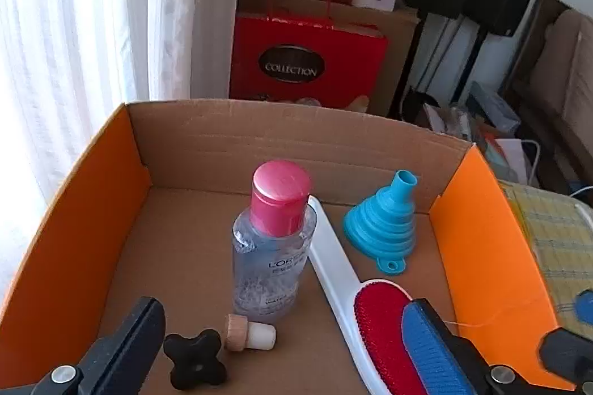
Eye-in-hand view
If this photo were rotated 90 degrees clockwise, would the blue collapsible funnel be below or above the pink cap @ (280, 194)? below
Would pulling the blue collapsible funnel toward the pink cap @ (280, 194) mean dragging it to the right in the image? no
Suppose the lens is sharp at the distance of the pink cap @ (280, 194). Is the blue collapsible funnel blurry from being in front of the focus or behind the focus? behind the focus
